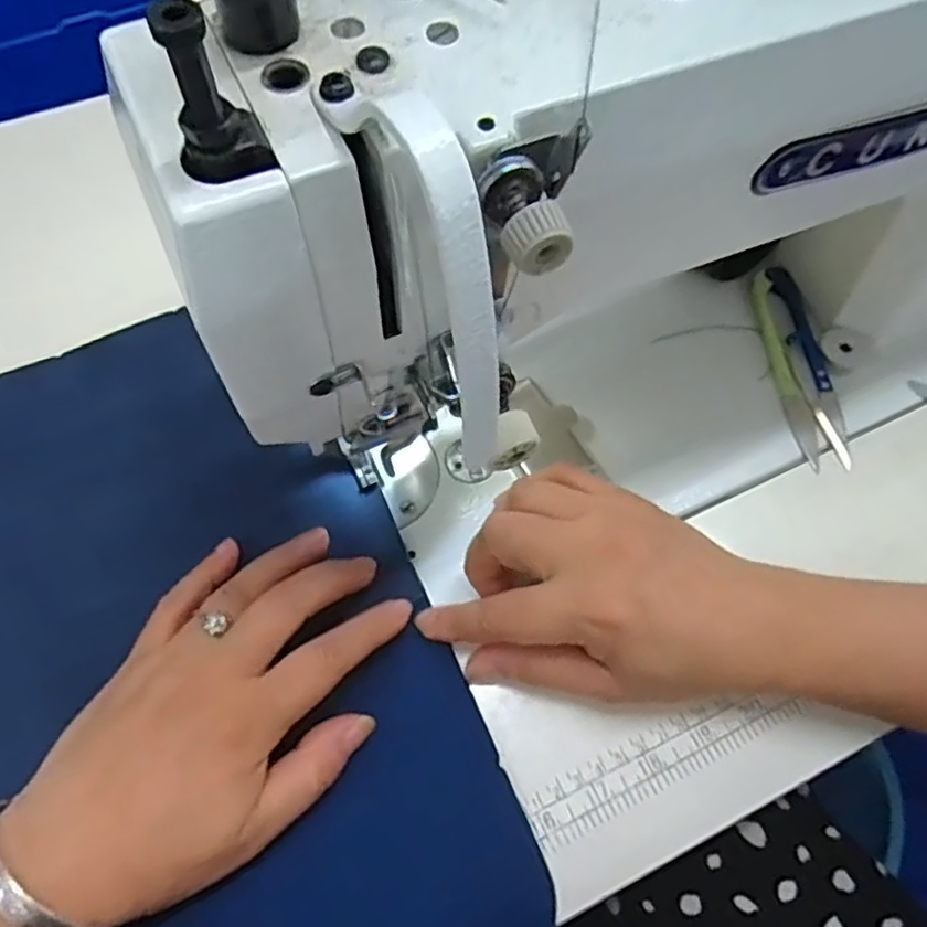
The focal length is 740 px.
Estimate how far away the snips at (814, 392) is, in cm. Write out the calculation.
Edge pixels: (777, 265), (845, 470)
True size ~ 11.6 cm
Apparent size = sqrt((845 - 777)**2 + (470 - 265)**2) = 216 px
Distance = focal length * true size / apparent size = 740 * 11.6 / 216 = 39.7 cm
